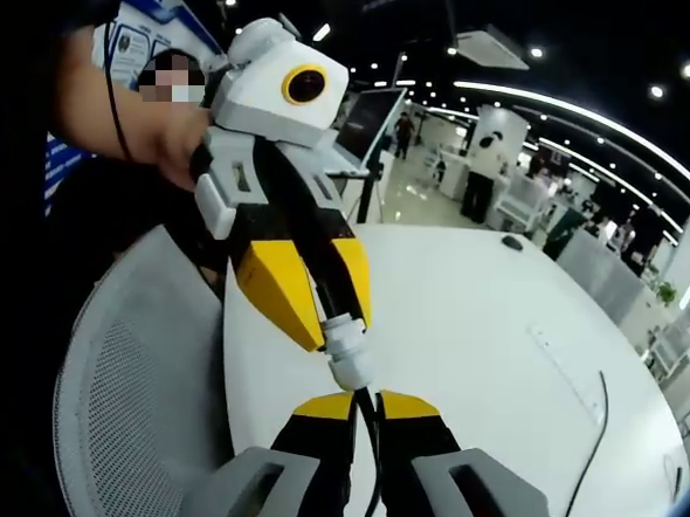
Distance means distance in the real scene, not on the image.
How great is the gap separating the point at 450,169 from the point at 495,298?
3785 millimetres

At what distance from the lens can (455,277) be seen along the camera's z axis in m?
0.54

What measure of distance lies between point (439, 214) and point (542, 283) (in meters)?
2.71

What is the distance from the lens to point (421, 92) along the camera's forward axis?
476.6 cm

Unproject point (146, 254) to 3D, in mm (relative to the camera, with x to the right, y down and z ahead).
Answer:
(-240, -9, 228)

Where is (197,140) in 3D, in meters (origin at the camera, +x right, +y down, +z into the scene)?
(-0.097, -0.078, 0.127)

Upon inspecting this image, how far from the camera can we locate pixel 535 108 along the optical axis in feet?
10.47

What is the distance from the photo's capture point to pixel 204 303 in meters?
0.32

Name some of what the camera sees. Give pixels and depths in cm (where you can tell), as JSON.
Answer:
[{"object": "thin black cable", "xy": [377, 471]}, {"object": "mesh chair", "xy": [125, 392]}, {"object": "gland", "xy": [349, 352], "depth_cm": 9.7}]

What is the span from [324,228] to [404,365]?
0.27 m

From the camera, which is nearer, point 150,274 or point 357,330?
point 357,330

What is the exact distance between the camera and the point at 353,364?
9.6 cm

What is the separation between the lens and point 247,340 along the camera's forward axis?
1.030 ft

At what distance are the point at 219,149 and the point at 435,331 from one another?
1.311 feet

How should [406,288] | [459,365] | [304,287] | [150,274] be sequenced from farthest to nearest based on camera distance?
[406,288] → [459,365] → [150,274] → [304,287]

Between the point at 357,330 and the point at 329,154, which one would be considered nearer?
the point at 357,330

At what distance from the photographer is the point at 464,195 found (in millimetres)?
3231

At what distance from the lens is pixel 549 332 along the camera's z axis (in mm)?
421
